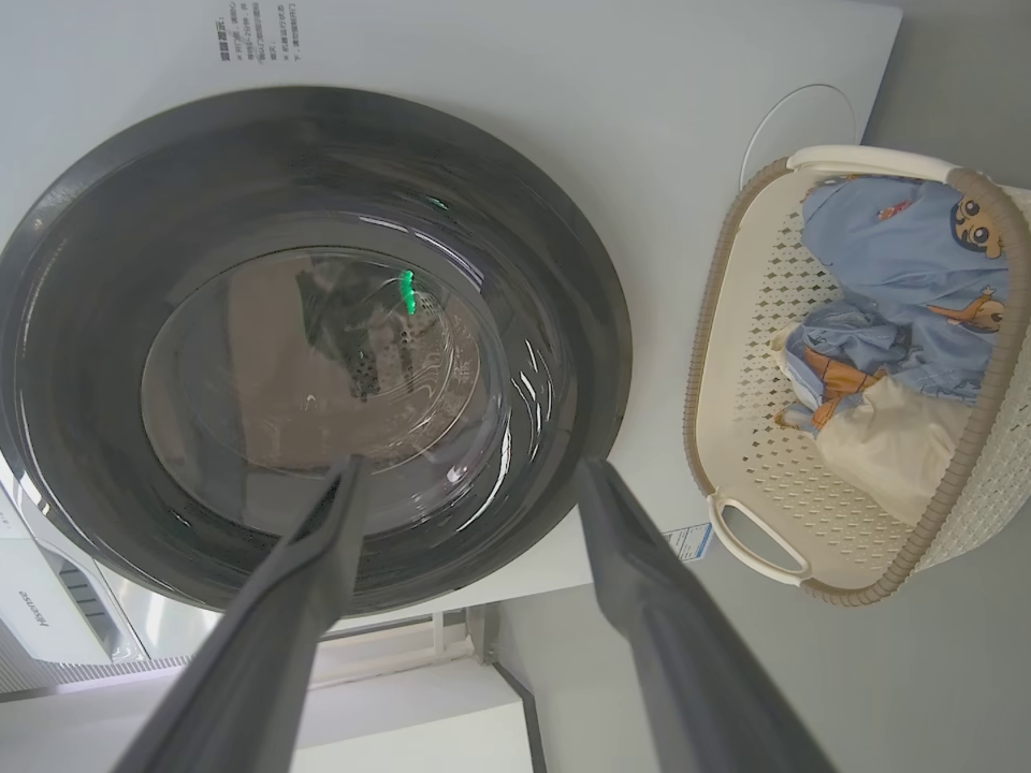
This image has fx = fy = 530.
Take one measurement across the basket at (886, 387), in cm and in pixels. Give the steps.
Actual size ~ 26.6 cm
Endpoints: (822, 598), (955, 166)
Size in the image = sqrt((955 - 822)**2 + (598 - 166)**2) = 452 px
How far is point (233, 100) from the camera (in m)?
0.28
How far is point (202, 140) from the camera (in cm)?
27.9
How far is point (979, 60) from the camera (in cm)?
33.3
